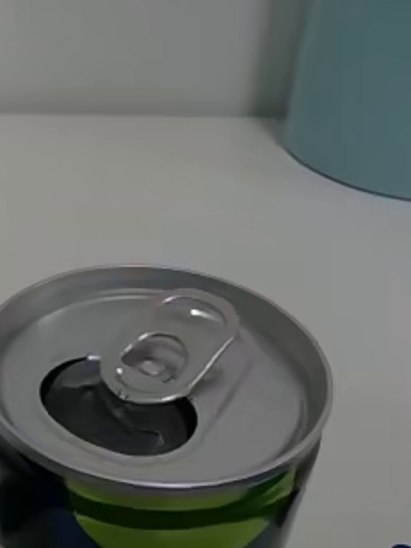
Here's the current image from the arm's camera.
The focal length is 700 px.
### Between the spot at 374,488 and the spot at 271,50, which is at greater depth?
The spot at 271,50

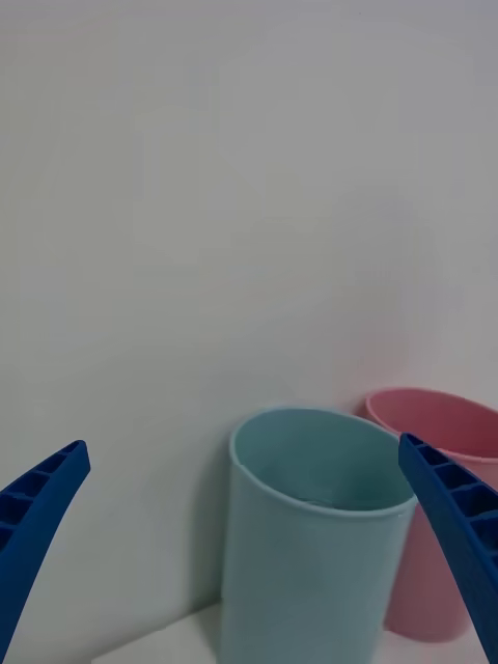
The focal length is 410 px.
### Between the pink bin at pixel 430,415 and the light blue bin at pixel 312,560, which is at greater depth?
The pink bin

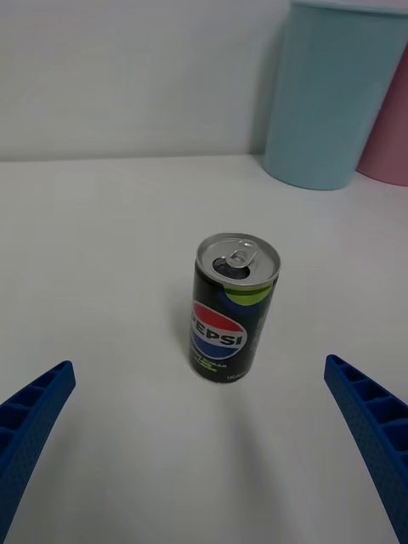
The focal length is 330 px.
### Between the spot at 384,176 and the aluminum can at pixel 232,310, which is at greater depth?
The spot at 384,176

